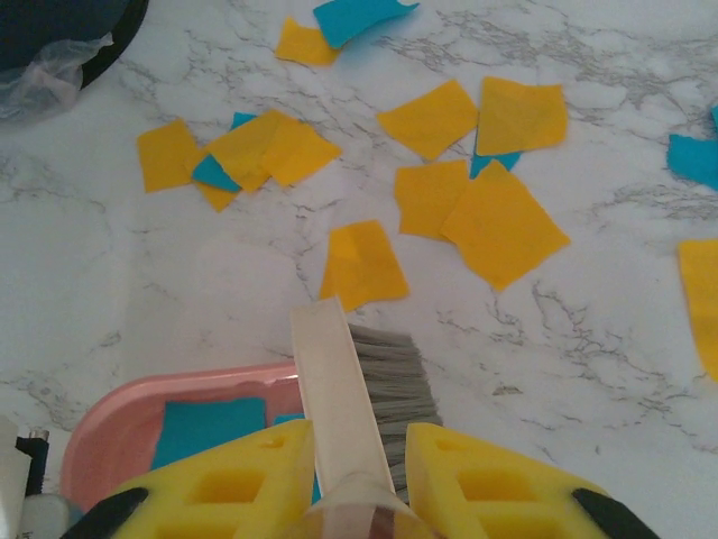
Where along the depth axis is pixel (359,229), counting from the camera?
1) 26.9 cm
2) 67.1 cm
3) 42.5 cm
Answer: 1
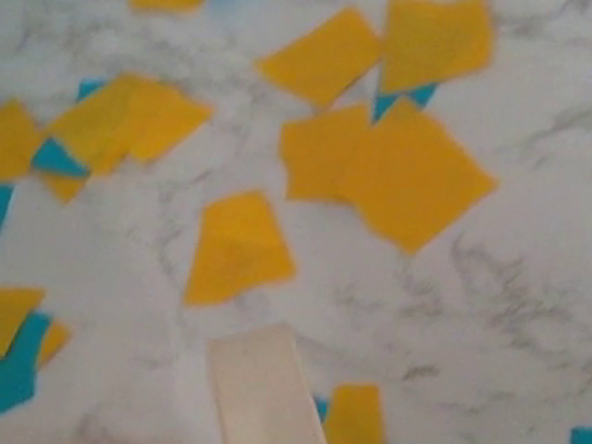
Where along the depth axis is pixel (130,429), counting from the camera?
1) 62.6 cm
2) 31.1 cm
3) 126.0 cm
Answer: 2
